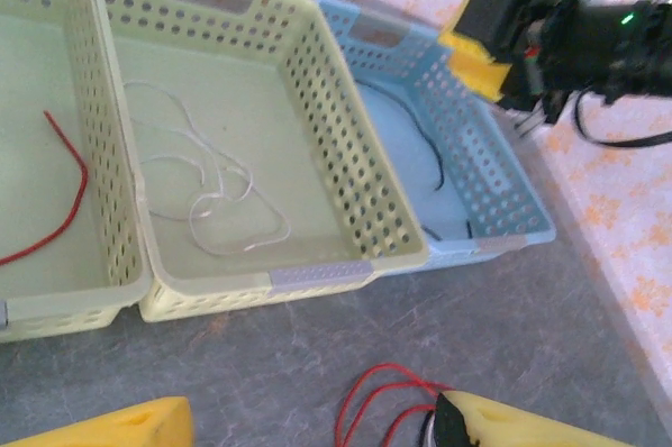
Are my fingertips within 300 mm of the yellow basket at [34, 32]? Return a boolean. false
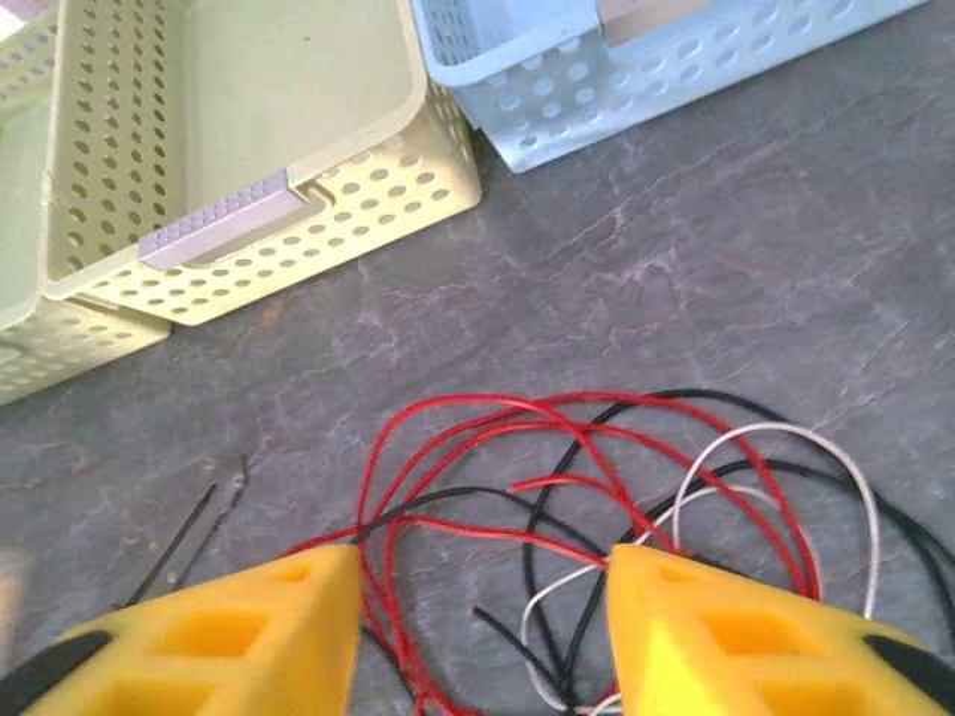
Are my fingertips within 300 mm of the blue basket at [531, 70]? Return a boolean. true
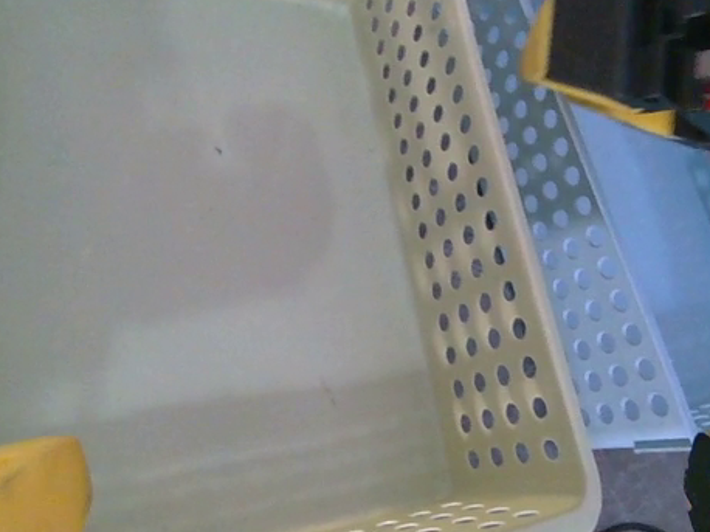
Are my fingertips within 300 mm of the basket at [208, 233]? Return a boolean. true
